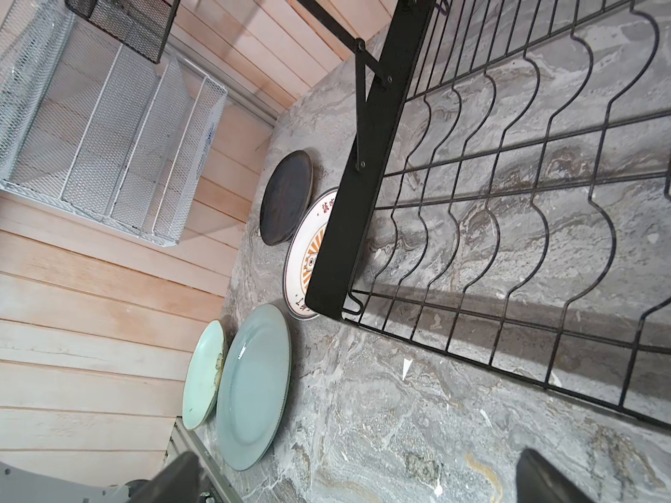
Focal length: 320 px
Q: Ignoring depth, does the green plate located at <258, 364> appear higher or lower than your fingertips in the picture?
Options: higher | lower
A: higher
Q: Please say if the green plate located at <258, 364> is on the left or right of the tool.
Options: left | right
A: left
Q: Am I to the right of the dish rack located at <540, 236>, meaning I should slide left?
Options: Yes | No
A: No
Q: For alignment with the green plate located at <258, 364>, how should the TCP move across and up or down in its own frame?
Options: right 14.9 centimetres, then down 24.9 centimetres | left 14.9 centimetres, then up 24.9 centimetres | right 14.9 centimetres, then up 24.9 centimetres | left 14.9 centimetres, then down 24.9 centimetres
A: left 14.9 centimetres, then down 24.9 centimetres
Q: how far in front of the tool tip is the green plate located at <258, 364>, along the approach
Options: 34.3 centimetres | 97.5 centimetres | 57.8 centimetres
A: 34.3 centimetres
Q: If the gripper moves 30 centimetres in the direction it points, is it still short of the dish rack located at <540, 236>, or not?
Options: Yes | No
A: No
